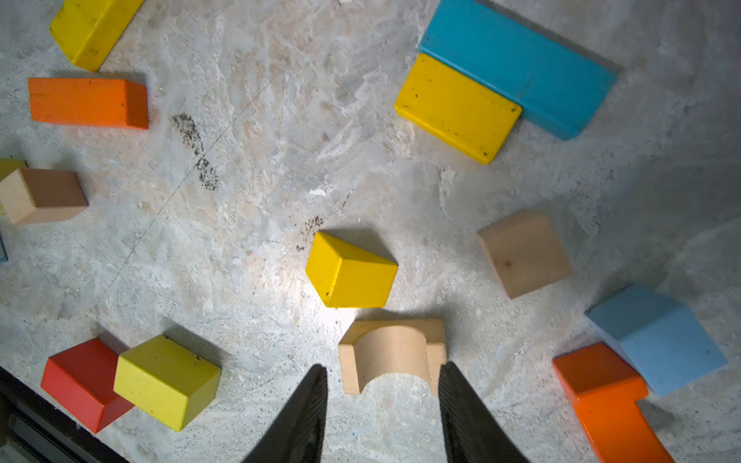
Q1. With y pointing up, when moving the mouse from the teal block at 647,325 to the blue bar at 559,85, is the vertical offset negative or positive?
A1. positive

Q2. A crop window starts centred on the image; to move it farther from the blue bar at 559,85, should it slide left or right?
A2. left

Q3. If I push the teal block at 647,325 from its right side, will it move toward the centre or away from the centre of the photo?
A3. toward the centre

